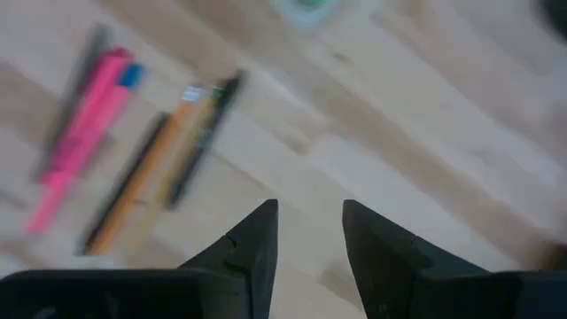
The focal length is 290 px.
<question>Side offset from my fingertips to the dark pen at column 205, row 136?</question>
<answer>Looks like 8.4 centimetres to the left.</answer>
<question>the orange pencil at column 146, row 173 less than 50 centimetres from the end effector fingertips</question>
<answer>Yes.</answer>
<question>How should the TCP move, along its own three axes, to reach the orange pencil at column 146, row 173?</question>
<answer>Shift 13.5 centimetres to the left, 4.5 centimetres down and 14.2 centimetres forward.</answer>
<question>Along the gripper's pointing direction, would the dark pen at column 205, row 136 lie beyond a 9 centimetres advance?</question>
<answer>Yes.</answer>
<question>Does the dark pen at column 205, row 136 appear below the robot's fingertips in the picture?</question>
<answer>No.</answer>
